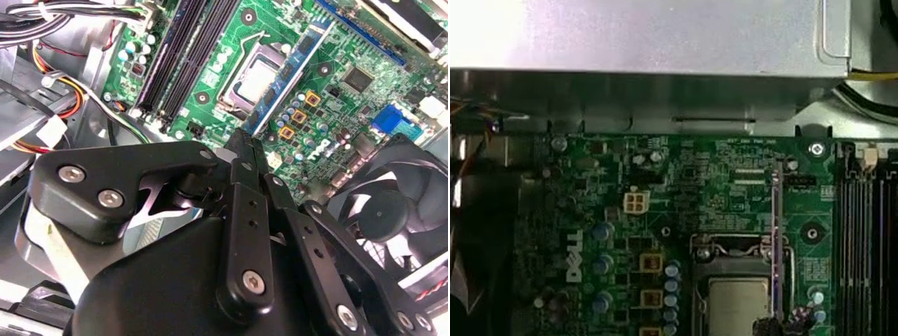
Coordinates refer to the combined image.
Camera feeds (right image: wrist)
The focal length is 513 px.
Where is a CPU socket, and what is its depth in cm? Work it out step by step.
Position in the image: (732, 308)
Edges: (694, 301), (770, 300)
Span in pixels = sqrt((770 - 694)^2 + (301 - 300)^2) = 76 px
Physical span ≈ 3.8 cm
Distance = focal length * physical span / span in pixels = 513 * 3.8 / 76 = 25.6 cm
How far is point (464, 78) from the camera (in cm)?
13.5
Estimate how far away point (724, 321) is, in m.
0.256
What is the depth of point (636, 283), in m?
0.261
